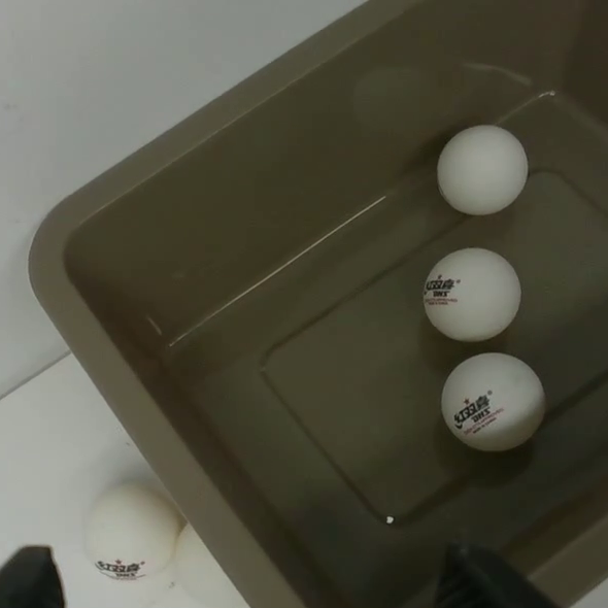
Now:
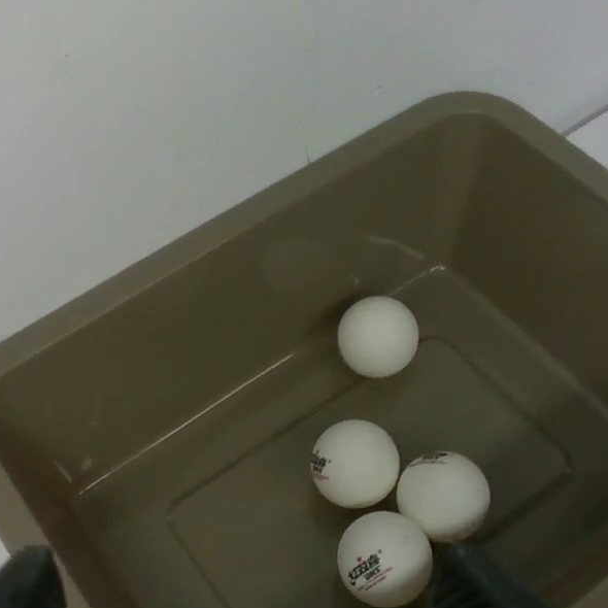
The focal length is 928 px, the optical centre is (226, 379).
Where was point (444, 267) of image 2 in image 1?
[555, 92]
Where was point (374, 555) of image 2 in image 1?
[483, 397]
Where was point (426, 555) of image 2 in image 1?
[538, 398]
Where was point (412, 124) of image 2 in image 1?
out of view
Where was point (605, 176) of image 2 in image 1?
out of view
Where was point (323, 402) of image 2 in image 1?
[423, 243]
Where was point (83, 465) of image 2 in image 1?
[172, 317]
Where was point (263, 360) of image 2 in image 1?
[356, 201]
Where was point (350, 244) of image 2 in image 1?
[452, 67]
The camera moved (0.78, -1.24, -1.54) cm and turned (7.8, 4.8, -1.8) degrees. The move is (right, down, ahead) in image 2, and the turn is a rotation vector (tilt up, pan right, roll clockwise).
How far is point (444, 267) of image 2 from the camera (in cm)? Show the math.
In image 1: (555, 92)
Lens distortion: small
Corrected for the turn = (555, 92) rotated by (-7.8, -4.8, 1.8) degrees = (468, 240)
Disparity in y = 240 − 267 = -27 px
Pixels from centre = 240 − 379 = -139 px
Depth = (focal length × move down − pixels from centre × move ahead) / disparity = (928 × (-1.24) − (-139) × (-1.54)) / (-27) = (-1150.72 − 214.06) / (-27) = -1364.78 / (-27) = 50.5 cm
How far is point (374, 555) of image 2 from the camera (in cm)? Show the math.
In image 1: (483, 397)
Lens distortion: small
Corrected for the turn = (483, 397) rotated by (-7.8, -4.8, 1.8) degrees = (401, 530)
Disparity in x = 401 − 374 = 27 px
Pixels from centre = 401 − 226 = 175 px
Depth = (focal length × move right − pixels from centre × move ahead) / disparity = (928 × 0.78 − 175 × (-1.54)) / 27 = (723.84 − (-269.5)) / 27 = 993.34 / 27 = 36.8 cm
